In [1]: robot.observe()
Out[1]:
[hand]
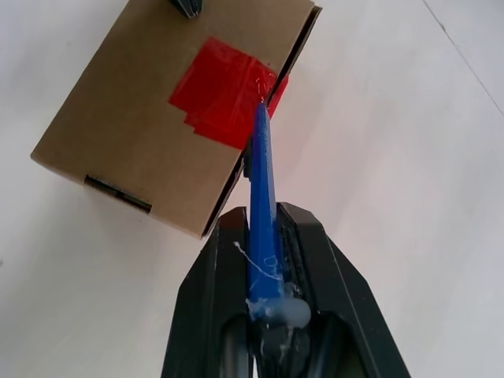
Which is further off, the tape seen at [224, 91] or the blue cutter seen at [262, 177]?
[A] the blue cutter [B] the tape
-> B
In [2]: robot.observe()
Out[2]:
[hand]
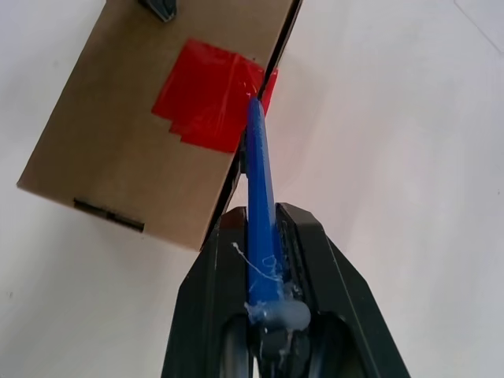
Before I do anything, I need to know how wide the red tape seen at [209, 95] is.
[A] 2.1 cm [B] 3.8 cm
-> B
